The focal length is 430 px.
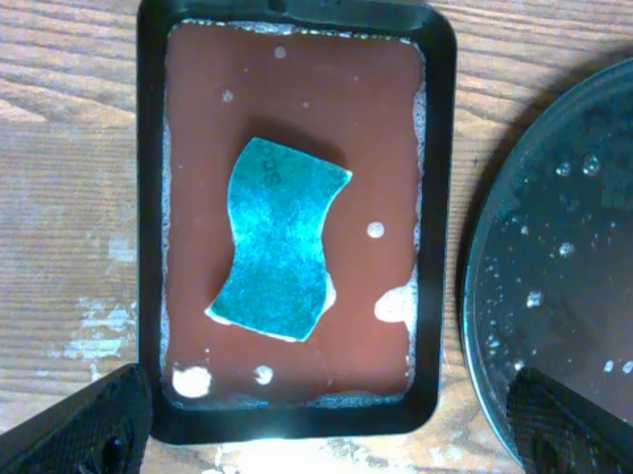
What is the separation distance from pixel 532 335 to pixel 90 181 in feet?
1.072

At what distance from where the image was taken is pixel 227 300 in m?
0.265

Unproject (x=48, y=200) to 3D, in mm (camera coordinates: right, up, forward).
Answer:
(-170, 23, 274)

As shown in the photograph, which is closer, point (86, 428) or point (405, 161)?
point (86, 428)

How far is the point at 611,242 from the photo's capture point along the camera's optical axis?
316 mm

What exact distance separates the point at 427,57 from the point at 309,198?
0.433 feet

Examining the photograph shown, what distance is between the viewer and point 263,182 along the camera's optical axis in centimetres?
25.9

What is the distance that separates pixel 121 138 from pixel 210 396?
7.11 inches

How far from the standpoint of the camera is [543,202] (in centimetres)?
30.5

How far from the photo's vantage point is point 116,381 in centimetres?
8.3

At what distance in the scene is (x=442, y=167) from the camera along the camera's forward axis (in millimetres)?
290

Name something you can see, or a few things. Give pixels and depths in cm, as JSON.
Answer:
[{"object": "reddish-brown rectangular tray", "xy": [156, 263], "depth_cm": 27.9}, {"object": "teal sponge", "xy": [278, 237], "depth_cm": 26.3}]

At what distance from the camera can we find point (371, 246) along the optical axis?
11.78 inches

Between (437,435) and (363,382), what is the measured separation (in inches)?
2.88

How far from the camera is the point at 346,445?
30.8cm

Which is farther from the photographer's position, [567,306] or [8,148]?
[567,306]

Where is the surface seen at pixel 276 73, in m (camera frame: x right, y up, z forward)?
(-0.026, 0.108, 0.282)
